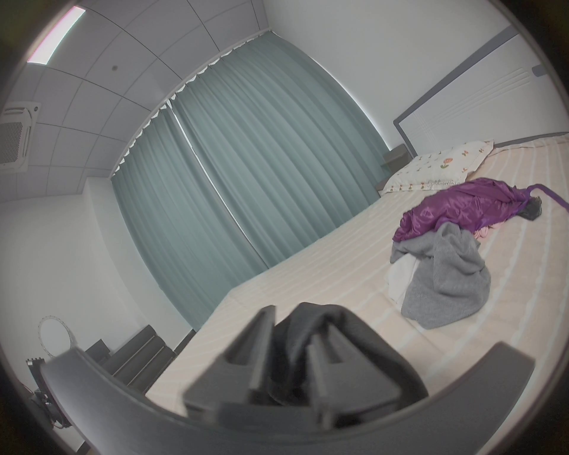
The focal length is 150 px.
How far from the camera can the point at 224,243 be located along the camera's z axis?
5.088ft

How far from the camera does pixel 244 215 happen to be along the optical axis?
1.483 metres

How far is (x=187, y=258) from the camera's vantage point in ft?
5.382

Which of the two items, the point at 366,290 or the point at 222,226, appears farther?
the point at 222,226

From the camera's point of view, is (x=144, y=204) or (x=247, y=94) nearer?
(x=247, y=94)

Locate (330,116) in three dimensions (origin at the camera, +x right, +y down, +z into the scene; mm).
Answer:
(459, -1096, 1272)

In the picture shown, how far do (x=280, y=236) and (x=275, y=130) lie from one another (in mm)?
1039

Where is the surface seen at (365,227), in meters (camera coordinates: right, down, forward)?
(0.435, -0.003, 0.761)

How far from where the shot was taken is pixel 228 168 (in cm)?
142.8

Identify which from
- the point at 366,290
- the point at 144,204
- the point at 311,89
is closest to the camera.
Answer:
the point at 366,290

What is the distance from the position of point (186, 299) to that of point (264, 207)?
1661 millimetres

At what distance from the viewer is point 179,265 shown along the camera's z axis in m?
1.672

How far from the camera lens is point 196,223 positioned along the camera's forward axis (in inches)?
61.19

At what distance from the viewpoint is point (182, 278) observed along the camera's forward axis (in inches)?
66.89

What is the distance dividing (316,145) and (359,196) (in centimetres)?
63.5

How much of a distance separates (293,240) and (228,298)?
780 mm

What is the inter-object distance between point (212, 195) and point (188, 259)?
83.5cm

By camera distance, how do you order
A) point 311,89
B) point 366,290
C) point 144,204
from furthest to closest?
point 144,204
point 311,89
point 366,290

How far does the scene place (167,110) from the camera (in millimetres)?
1386

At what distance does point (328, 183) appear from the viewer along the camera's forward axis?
136.7 centimetres

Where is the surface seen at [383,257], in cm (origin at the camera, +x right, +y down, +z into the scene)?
(31.9, 9.4, 43.4)

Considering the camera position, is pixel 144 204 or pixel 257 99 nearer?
pixel 257 99

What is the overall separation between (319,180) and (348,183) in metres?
0.283
